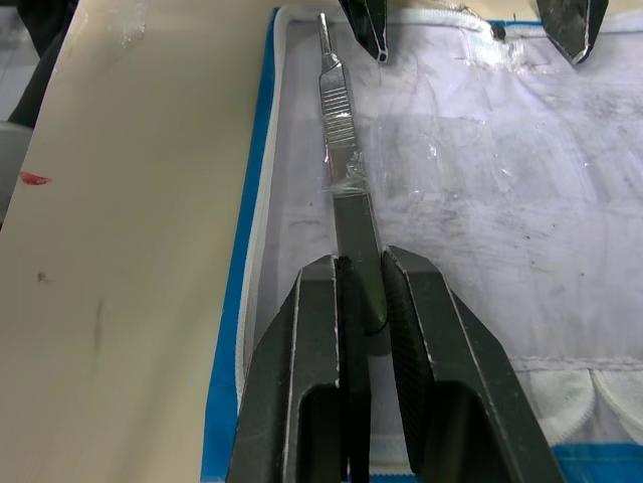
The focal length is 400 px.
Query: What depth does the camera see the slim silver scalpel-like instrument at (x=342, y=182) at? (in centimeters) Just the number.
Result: 11.6
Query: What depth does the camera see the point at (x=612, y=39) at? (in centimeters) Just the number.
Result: 15.6
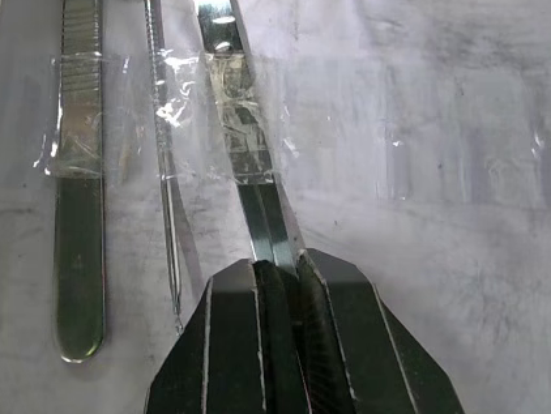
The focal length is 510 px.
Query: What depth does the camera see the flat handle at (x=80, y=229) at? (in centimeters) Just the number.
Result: 11.6
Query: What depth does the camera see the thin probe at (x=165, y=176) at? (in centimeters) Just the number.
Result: 11.8
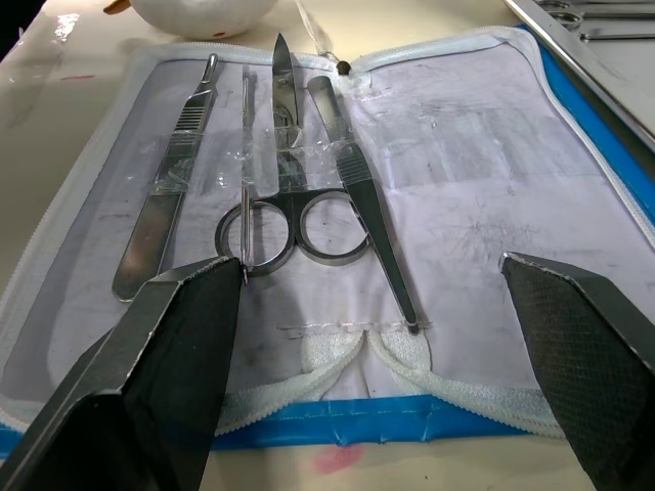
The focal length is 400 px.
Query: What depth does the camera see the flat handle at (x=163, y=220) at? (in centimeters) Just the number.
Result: 11.3
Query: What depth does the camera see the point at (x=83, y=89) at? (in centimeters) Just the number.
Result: 18.8
